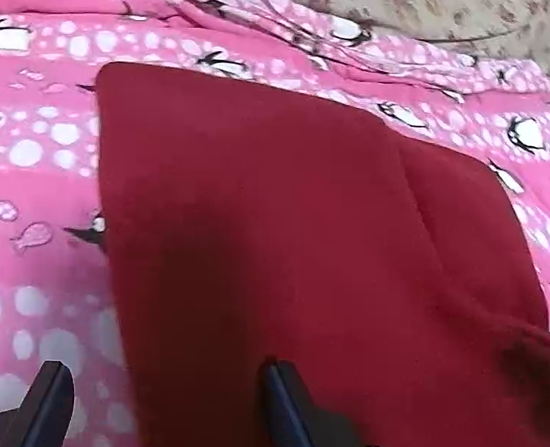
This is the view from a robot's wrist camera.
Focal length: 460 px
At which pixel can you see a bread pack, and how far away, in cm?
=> no bread pack in view
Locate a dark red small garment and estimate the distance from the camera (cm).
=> [318, 290], 15.6 cm
